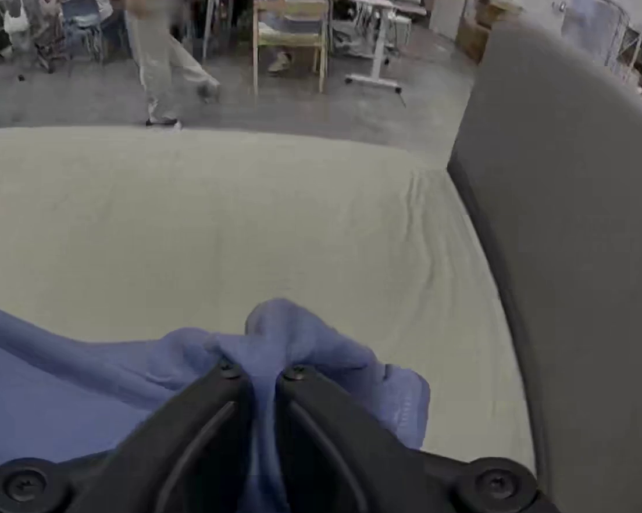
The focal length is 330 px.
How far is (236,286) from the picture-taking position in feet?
2.009

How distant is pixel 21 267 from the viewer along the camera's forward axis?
1.701 feet

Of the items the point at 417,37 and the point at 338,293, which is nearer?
the point at 338,293

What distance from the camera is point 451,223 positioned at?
82.3 cm

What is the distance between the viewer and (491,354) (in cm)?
60.2

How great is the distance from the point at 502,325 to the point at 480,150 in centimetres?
45.0

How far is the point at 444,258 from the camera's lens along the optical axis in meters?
0.739

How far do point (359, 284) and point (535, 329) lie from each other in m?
0.371

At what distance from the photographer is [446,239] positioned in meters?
0.782

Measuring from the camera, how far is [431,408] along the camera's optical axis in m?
0.521

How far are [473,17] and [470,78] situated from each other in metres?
2.047

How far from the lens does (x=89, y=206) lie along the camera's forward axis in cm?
66.4

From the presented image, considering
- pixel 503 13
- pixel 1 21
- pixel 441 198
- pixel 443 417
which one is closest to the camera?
pixel 443 417

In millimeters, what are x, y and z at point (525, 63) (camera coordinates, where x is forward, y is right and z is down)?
(569, 479, -397)

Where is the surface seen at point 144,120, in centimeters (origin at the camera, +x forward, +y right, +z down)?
(179.5, -112.3, -87.3)

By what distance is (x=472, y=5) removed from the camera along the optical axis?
13.334 feet

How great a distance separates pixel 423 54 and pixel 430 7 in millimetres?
1953

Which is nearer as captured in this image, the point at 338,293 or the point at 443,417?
the point at 443,417

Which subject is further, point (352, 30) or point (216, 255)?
point (352, 30)

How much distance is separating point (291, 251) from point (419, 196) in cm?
40.5

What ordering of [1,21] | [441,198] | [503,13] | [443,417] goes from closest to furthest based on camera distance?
1. [443,417]
2. [441,198]
3. [1,21]
4. [503,13]

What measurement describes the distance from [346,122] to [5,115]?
2823 mm

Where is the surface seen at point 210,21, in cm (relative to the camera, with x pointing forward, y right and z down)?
(237.0, -92.8, -214.1)
